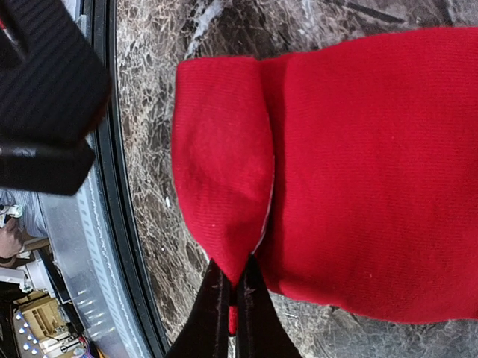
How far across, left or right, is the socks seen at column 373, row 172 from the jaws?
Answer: 3 centimeters to the right, approximately.
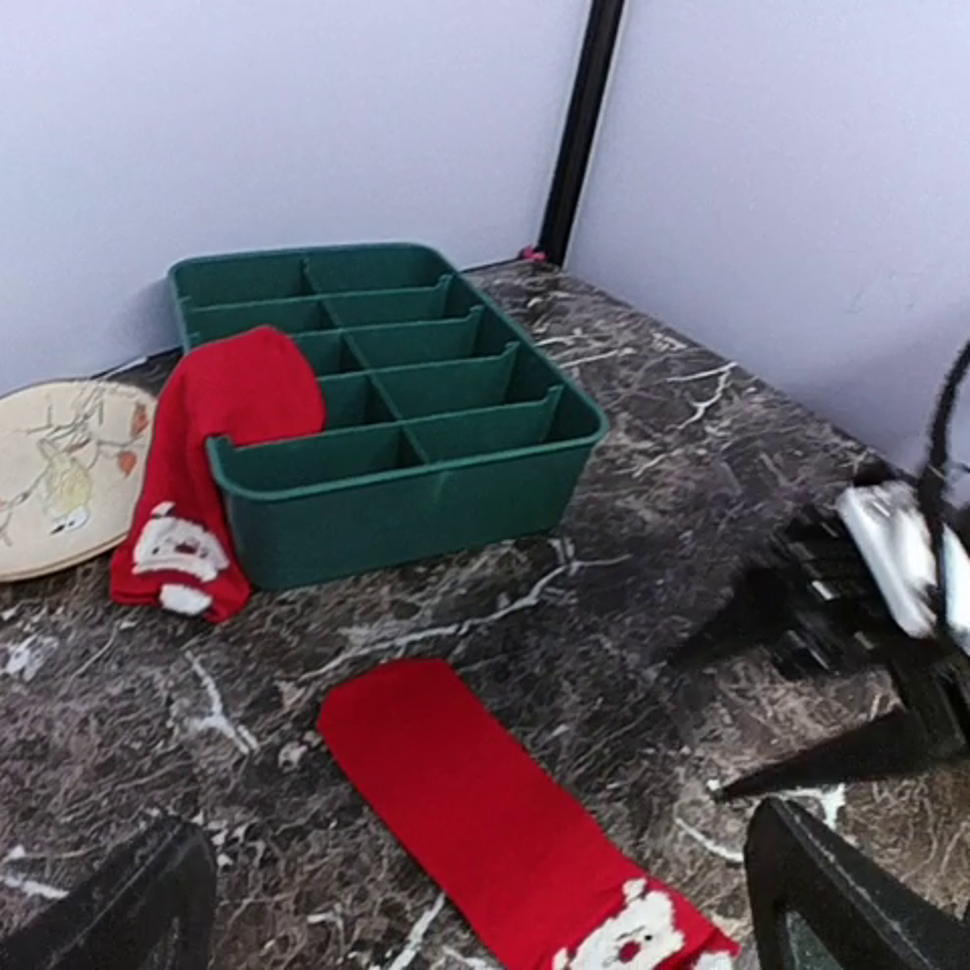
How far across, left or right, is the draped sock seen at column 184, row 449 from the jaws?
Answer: 16 centimeters to the left, approximately.
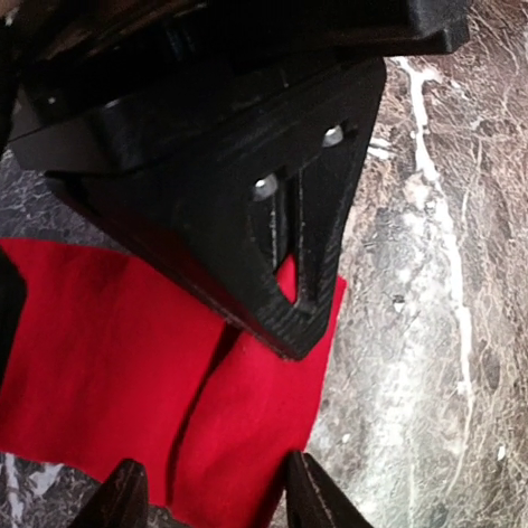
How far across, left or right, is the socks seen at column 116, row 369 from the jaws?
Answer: 3 centimeters to the left, approximately.
